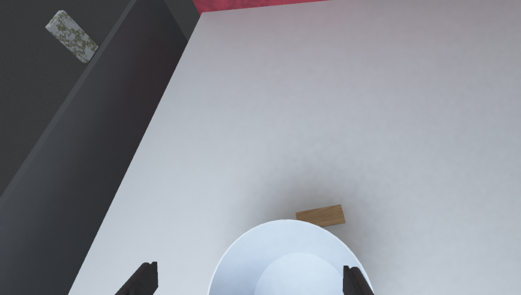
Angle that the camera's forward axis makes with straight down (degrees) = 33
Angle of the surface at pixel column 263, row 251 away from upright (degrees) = 9
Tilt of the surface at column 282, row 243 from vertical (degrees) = 9
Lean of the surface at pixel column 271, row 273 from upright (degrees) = 90
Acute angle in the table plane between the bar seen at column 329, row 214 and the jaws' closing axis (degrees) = 7
